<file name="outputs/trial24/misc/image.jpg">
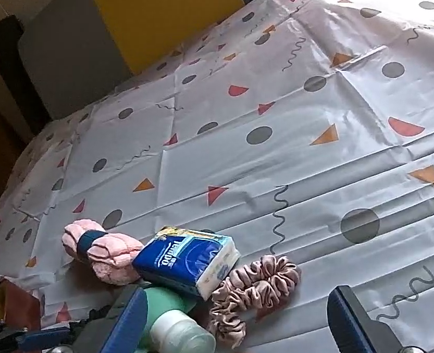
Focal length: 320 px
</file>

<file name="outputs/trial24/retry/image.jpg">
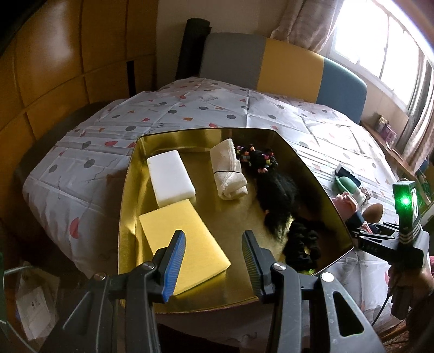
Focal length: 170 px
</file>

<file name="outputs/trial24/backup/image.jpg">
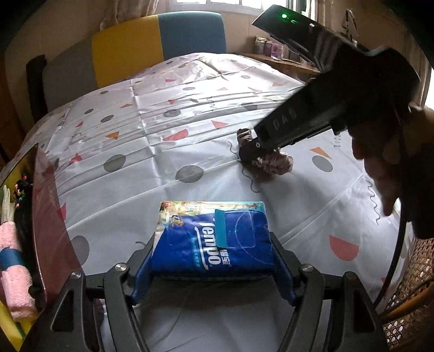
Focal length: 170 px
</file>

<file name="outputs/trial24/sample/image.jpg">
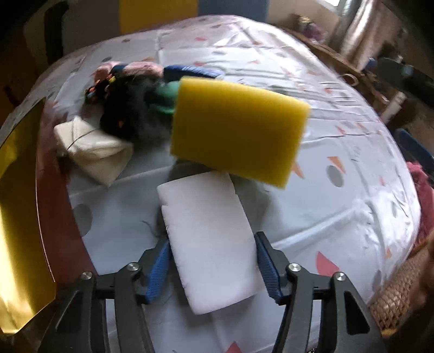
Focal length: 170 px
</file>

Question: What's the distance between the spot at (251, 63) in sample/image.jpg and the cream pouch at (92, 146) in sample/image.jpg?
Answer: About 32.8 cm

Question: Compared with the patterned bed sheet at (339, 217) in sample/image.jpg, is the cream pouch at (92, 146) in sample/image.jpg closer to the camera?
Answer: Yes

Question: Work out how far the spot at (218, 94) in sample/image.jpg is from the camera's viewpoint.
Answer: About 10.5 cm

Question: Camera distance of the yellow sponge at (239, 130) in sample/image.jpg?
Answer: About 10.9 cm

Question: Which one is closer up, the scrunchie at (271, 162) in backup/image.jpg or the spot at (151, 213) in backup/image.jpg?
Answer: The spot at (151, 213) in backup/image.jpg

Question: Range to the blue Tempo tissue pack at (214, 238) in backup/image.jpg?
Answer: About 8.9 cm

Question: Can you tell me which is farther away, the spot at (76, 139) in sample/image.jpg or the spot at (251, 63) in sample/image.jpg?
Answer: The spot at (251, 63) in sample/image.jpg

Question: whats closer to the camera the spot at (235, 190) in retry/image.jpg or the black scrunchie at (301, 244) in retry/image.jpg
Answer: The black scrunchie at (301, 244) in retry/image.jpg

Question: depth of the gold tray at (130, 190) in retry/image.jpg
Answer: About 21.1 cm

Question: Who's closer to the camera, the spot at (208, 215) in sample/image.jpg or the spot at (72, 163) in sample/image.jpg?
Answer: The spot at (208, 215) in sample/image.jpg

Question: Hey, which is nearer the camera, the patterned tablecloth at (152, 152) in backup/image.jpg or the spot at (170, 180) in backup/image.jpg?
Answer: The spot at (170, 180) in backup/image.jpg

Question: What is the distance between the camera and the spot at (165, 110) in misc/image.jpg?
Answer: About 53.9 cm

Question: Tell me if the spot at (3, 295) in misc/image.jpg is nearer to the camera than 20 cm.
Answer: No

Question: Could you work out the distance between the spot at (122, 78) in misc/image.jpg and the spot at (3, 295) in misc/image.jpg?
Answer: About 73.9 cm

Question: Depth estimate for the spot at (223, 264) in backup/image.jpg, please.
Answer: About 8.0 cm

